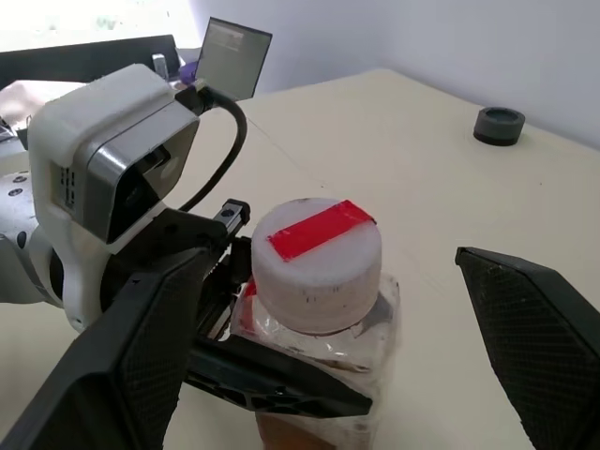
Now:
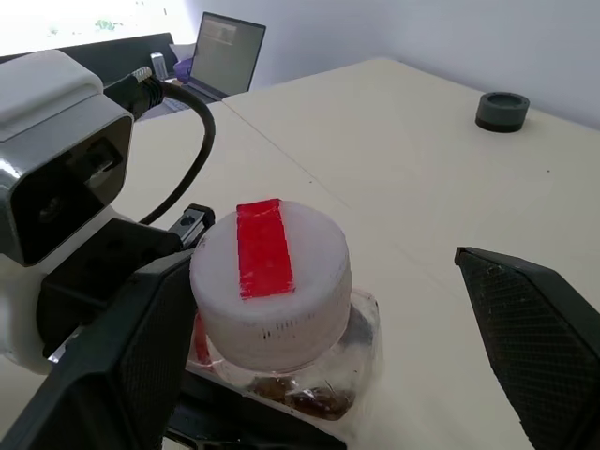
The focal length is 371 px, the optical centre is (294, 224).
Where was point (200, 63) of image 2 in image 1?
[205, 67]
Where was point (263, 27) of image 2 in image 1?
[270, 35]
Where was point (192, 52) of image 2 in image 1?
[197, 56]
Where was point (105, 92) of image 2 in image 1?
[176, 99]
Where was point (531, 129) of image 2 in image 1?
[527, 144]
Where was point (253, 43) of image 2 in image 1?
[259, 50]
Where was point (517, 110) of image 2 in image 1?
[513, 125]
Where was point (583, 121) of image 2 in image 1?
[575, 138]
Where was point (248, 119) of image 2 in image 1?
[256, 124]
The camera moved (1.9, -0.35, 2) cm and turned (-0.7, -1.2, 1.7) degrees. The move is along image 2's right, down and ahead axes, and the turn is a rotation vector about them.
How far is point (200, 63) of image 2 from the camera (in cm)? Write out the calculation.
Match in image 1: (205, 67)
Lens distortion: small
Without the rotation = (205, 67) rotated by (0.7, 1.2, -1.7) degrees = (208, 65)
Disparity in x = 208 - 200 = 8 px, too small to triangulate
Estimated depth ~ 101.7 cm
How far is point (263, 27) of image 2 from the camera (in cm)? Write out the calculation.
Match in image 1: (270, 35)
Lens distortion: small
Without the rotation = (270, 35) rotated by (0.7, 1.2, -1.7) degrees = (272, 30)
Disparity in x = 272 - 263 = 9 px, too small to triangulate
Estimated depth ~ 89.1 cm
